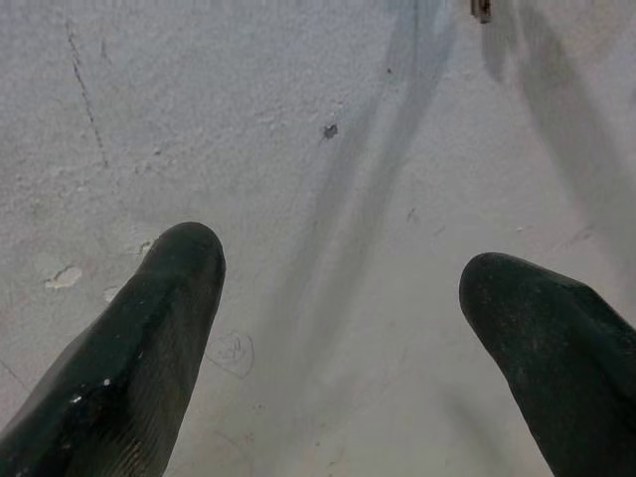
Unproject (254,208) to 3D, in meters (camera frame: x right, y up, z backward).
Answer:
(-0.033, 0.012, -0.207)

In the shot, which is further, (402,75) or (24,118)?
(402,75)

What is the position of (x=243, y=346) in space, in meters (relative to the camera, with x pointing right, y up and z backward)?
(-0.046, -0.072, -0.249)

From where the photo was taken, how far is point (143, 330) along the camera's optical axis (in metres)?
0.062

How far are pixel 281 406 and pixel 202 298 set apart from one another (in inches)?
9.29

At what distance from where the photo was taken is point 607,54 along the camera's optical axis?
0.247 metres

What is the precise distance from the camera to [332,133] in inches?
8.04

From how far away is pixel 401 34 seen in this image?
0.193 m

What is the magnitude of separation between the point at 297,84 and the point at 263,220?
7.0 centimetres

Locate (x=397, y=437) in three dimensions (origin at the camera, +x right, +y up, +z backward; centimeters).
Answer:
(7.5, -19.6, -37.5)

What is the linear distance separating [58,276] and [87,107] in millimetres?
81

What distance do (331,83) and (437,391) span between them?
11.59 inches

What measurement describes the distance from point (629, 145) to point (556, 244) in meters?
0.089

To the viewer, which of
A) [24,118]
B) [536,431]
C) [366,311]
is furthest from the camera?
[366,311]

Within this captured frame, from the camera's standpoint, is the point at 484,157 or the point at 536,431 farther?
the point at 484,157

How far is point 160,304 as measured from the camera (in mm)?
68

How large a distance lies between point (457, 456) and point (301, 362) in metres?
0.290

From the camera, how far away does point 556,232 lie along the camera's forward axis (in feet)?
1.035

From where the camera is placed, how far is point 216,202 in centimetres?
19.7

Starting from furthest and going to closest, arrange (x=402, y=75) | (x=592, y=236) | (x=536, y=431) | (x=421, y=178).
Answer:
(x=592, y=236)
(x=421, y=178)
(x=402, y=75)
(x=536, y=431)

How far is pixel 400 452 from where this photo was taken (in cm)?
39.3

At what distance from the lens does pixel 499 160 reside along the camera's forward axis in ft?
0.837

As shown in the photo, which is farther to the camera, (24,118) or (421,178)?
(421,178)
